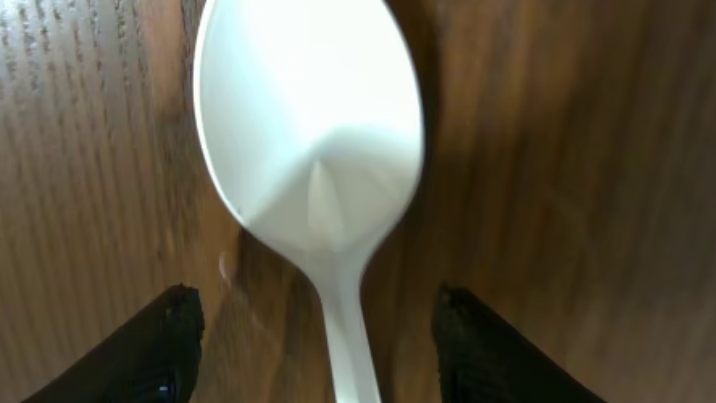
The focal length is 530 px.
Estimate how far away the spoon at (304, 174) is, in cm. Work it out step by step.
True size ~ 3.7 cm
Edge pixels: (217, 186), (422, 160)
Size in the image = sqrt((422 - 217)**2 + (186 - 160)**2) = 207 px
Distance = focal length * true size / size in the image = 530 * 3.7 / 207 = 9.5 cm
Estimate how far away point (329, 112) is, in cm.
9.1
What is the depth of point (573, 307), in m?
0.121
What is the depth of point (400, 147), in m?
0.093
